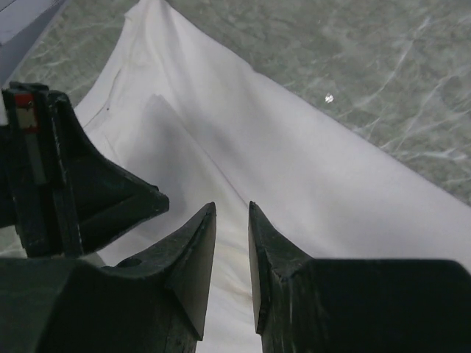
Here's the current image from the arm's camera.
How far to go forward till I'm level with the white cloth located at 177,109? Answer: approximately 15.5 cm
Is the white cloth located at 177,109 sitting left or right of the fingertips? Answer: left
